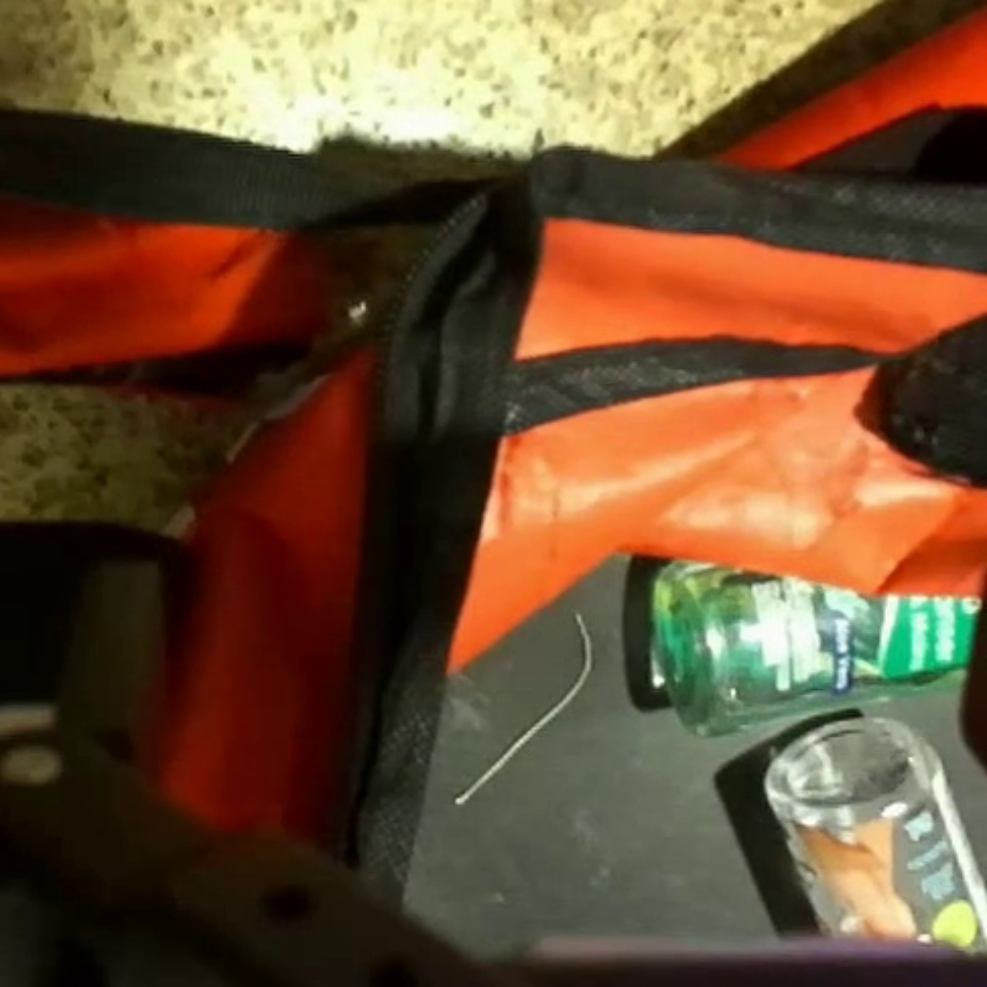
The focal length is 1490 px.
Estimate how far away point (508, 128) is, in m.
0.298
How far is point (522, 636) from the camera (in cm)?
31.1
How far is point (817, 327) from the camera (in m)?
0.256
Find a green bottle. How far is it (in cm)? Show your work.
Position in the image: (770, 642)
Edge pixels: (648, 642), (932, 678)
Size in the image = sqrt((932 - 648)**2 + (678 - 642)**2) = 286 px
Real size ~ 5.8 cm
Depth = focal length * real size / size in the image = 1490 * 5.8 / 286 = 30.2 cm
